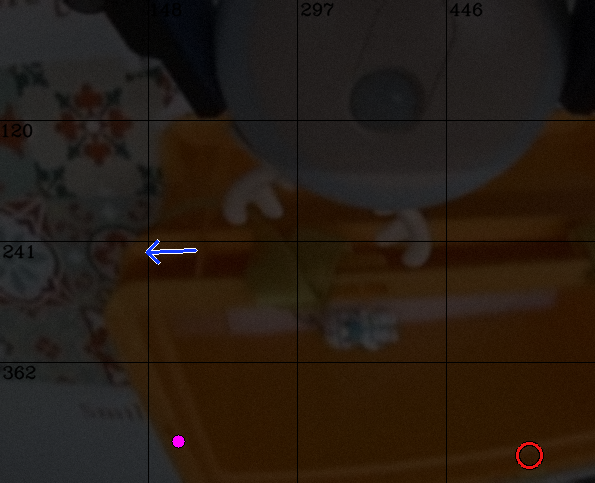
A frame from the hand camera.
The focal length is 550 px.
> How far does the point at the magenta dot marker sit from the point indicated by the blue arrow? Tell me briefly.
Approximately 4.2 inches.
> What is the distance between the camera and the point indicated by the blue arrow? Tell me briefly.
Approximately 8.6 inches.
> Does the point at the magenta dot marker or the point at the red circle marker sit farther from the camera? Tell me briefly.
Looks like the point at the red circle marker.
